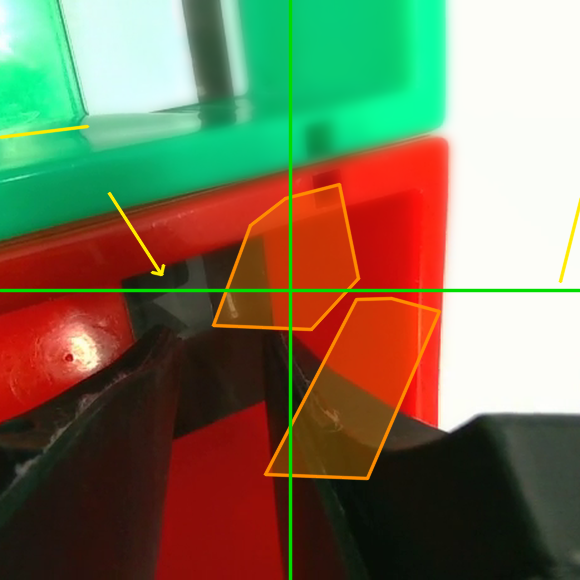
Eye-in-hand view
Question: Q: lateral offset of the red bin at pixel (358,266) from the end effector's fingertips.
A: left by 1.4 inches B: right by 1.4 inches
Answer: B

